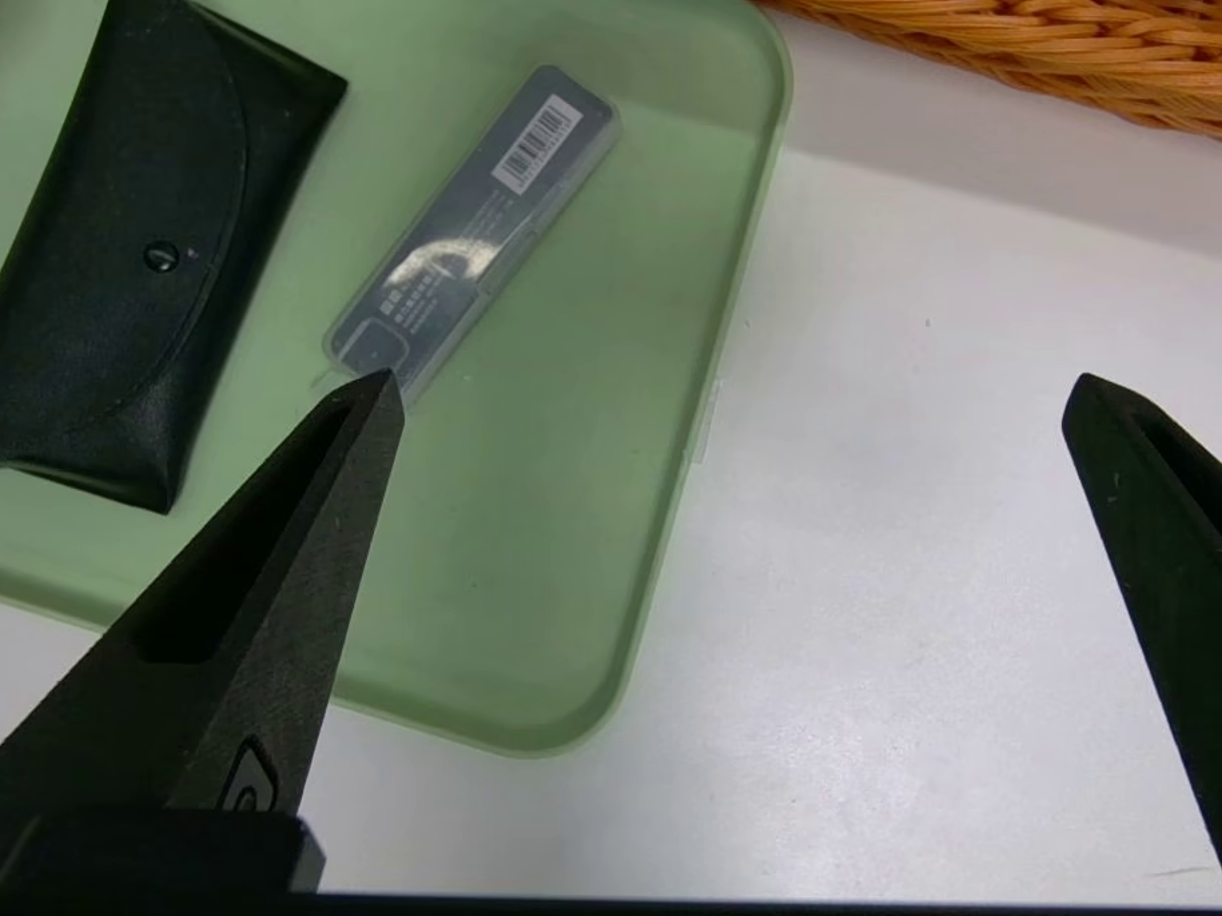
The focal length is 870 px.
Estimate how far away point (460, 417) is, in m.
0.304
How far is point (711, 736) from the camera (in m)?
0.297
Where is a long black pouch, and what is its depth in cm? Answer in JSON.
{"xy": [75, 403], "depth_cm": 27.5}
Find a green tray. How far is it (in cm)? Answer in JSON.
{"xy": [549, 433], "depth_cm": 30.2}
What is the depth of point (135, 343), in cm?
27.6
